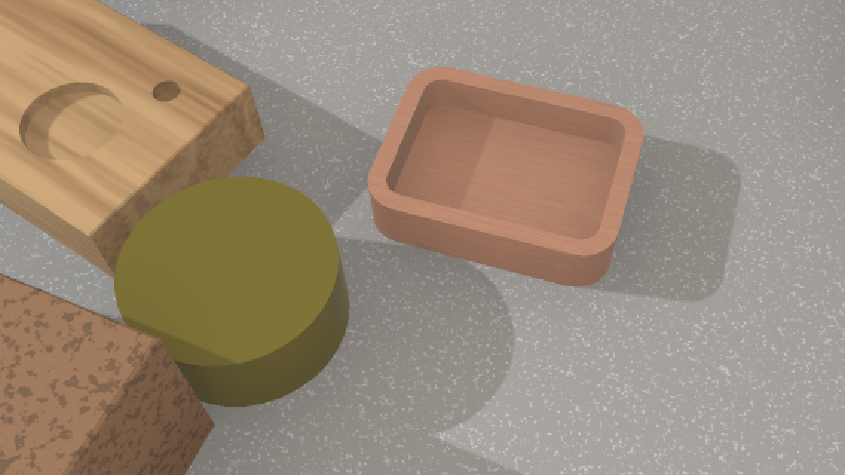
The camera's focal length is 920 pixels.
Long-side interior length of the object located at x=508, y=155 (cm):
6.3
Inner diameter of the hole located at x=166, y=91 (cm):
0.8
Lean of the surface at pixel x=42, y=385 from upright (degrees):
90
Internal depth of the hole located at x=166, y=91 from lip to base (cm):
0.4
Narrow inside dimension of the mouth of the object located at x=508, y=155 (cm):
4.5
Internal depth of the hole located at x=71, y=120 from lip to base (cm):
0.4
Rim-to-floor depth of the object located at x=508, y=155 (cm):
1.2
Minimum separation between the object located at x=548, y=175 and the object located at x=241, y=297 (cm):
1.6
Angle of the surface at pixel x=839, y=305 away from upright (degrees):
90
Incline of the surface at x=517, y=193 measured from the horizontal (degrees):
0
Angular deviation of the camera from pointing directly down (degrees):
33
